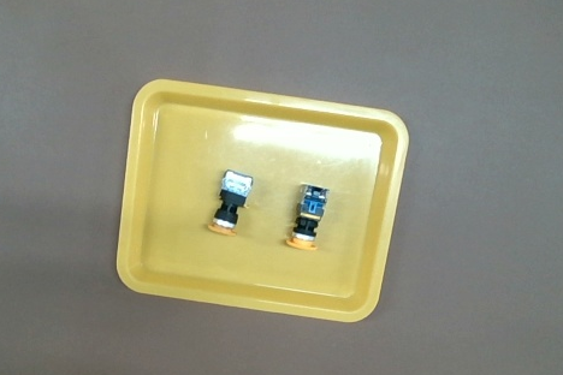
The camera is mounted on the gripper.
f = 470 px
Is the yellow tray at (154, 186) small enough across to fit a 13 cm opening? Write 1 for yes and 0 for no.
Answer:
0
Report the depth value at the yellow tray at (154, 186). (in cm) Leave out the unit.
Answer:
59.8
